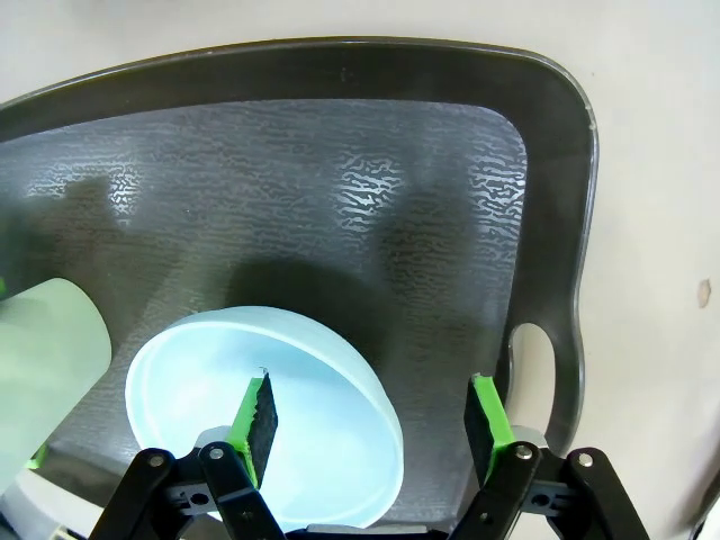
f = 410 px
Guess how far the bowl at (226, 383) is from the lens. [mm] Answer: 169 millimeters
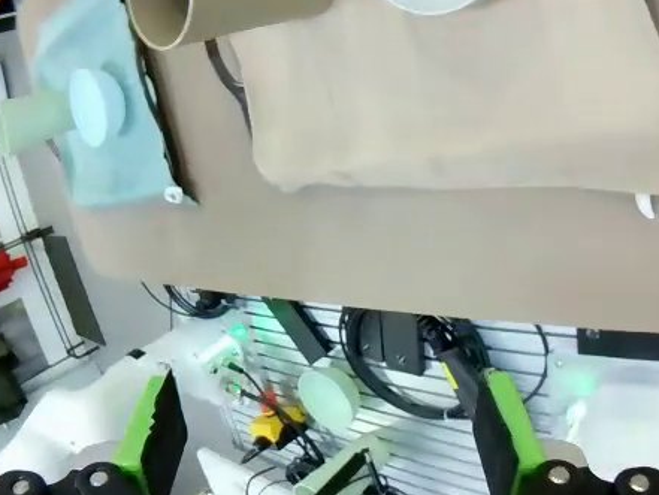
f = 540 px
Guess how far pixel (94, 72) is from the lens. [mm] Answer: 670 millimeters
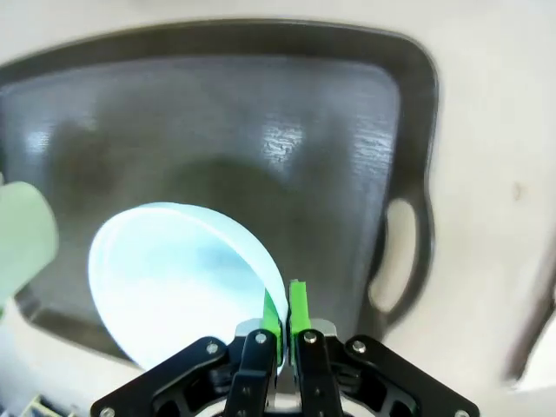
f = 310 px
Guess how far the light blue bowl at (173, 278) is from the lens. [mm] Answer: 168 millimeters
